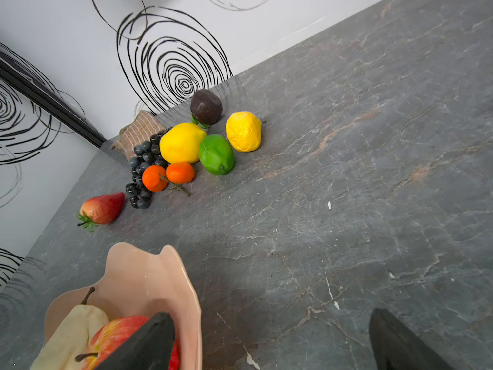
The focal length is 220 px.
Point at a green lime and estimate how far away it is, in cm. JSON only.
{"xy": [215, 151], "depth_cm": 31.3}
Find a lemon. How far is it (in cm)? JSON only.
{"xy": [180, 141], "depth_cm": 36.0}
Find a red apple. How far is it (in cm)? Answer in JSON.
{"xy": [117, 331], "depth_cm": 17.6}
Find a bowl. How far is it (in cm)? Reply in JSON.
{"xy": [143, 286], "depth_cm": 25.1}
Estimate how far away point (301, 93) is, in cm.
36.1
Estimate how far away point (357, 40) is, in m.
0.364
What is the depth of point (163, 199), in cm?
39.2
